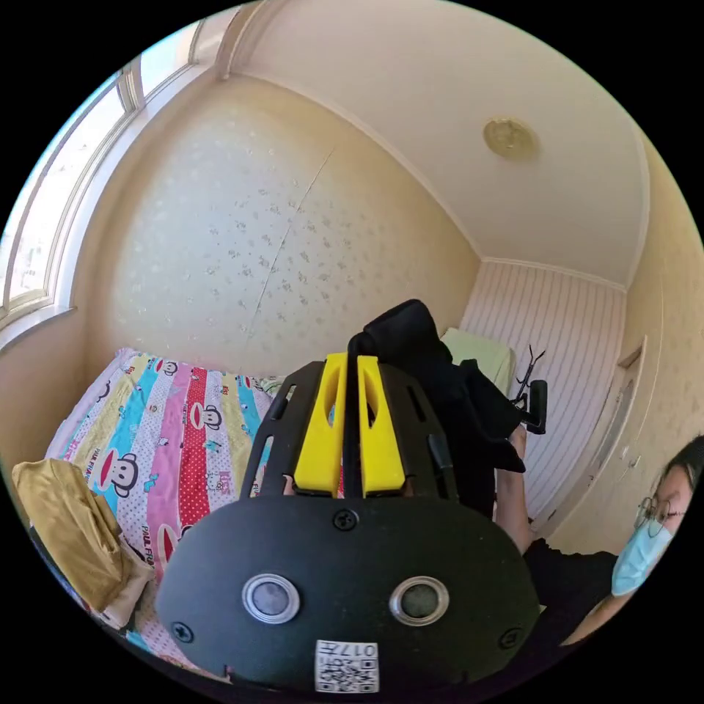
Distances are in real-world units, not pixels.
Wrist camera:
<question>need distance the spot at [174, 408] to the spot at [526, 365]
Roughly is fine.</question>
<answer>About 10 feet.</answer>
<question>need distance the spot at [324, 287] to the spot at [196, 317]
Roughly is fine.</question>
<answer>About 3 feet.</answer>
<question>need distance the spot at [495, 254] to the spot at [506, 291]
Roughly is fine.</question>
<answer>About 2 feet.</answer>
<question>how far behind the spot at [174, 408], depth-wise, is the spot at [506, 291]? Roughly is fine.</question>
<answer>About 5 feet.</answer>
